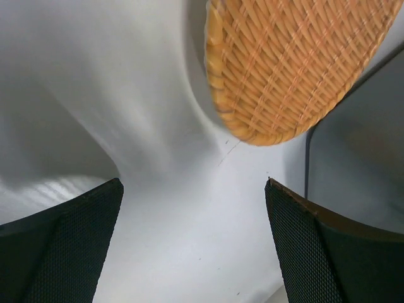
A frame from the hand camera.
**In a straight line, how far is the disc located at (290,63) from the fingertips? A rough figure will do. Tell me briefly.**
I estimate 0.10 m.

